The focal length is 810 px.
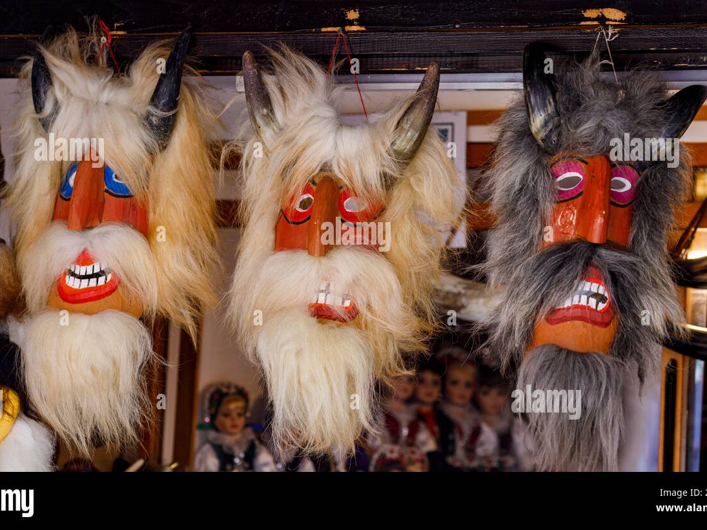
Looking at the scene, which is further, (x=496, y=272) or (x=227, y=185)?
(x=227, y=185)

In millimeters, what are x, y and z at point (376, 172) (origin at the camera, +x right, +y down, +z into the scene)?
(48, -197, 1708)

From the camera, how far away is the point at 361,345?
167 cm

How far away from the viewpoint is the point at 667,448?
2.63m

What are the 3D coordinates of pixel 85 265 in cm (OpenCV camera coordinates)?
(-58, 0, 174)

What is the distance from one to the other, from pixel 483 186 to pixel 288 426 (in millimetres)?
721

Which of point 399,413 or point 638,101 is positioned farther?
point 399,413

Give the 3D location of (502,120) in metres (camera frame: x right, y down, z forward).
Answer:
(0.33, -0.33, 1.81)

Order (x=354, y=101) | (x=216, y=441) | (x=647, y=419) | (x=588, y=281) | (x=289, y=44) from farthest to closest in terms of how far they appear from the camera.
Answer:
(x=216, y=441) > (x=647, y=419) > (x=354, y=101) > (x=289, y=44) > (x=588, y=281)

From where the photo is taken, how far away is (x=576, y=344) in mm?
1583

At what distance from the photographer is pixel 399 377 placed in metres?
1.83

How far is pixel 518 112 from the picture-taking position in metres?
1.78

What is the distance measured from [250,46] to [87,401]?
888 millimetres

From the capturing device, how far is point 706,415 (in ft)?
11.0

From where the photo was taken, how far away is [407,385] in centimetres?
357

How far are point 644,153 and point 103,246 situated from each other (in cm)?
117

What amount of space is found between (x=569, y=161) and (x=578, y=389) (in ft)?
1.57

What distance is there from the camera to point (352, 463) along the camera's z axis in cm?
221

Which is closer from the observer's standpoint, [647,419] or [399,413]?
[647,419]

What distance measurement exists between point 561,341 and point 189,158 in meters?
0.91

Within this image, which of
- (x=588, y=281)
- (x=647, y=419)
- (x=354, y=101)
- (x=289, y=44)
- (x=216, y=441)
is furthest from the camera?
(x=216, y=441)

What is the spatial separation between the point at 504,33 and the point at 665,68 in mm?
372

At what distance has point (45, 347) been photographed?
1733mm
